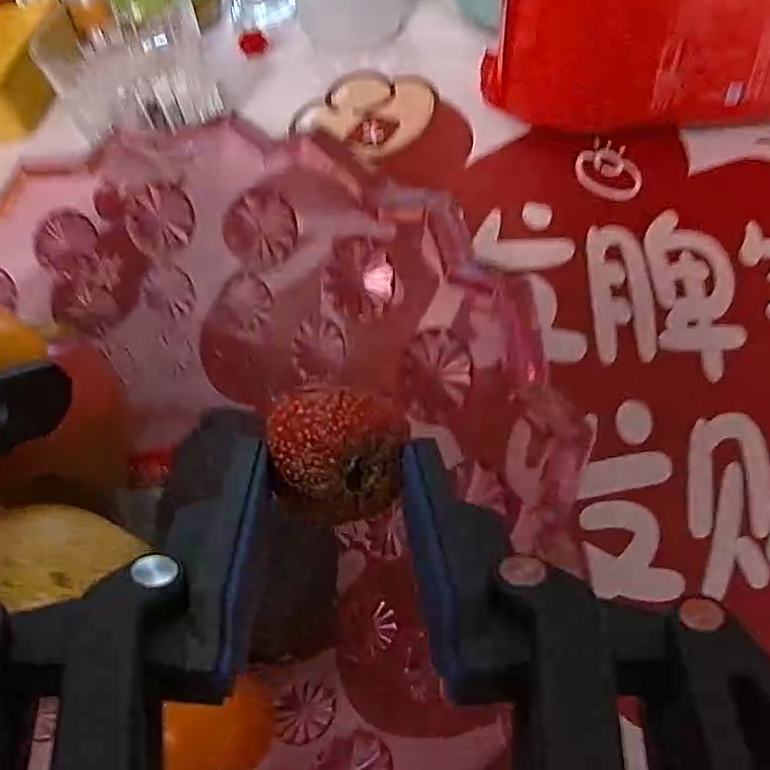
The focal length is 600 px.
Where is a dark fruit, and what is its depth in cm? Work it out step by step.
Position in the image: (335, 440)
Edge pixels: (337, 387), (337, 523)
Span in the image = 523 − 387 = 136 px
True span ≈ 2.8 cm
Depth = focal length × true span ÷ span in the image = 600 × 2.8 ÷ 136 = 12.4 cm
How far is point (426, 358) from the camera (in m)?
0.183
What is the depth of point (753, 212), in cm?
24.1
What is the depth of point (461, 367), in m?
0.172
